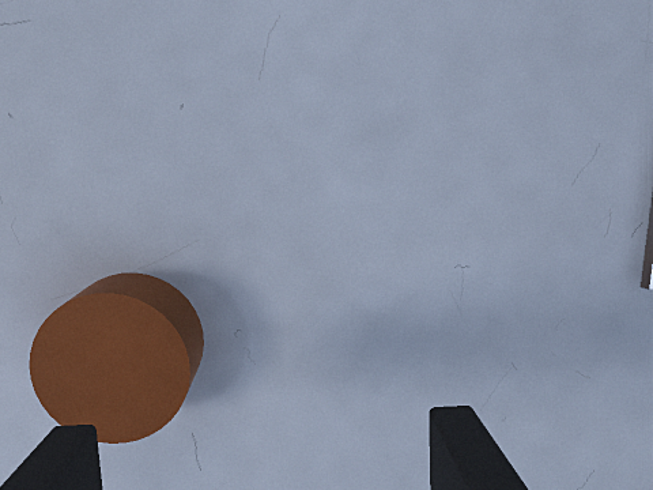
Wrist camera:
### Still short of the cylinder @ (117, 357) after the jaws advance 25 millimetres straight ahead?
[A] No
[B] Yes
[B]

### Which is closest to the pincers, point (236, 355) or point (506, 127)?
[A] point (506, 127)
[B] point (236, 355)
[B]

### How far does the hand have to reach forward to get level with point (381, 347)?
[A] 93 millimetres
[B] 62 millimetres
[B]

### Relative to where the hand is now, is the cylinder @ (117, 357) left or right?
[A] right
[B] left
[B]

### Lateral offset, tool tip to point (381, 347)?
[A] 35 millimetres right
[B] 35 millimetres left
[A]

### In the wrist image, what vertical offset does the cylinder @ (117, 357) have from the end effector's pointing axis (mm)?
9 millimetres up

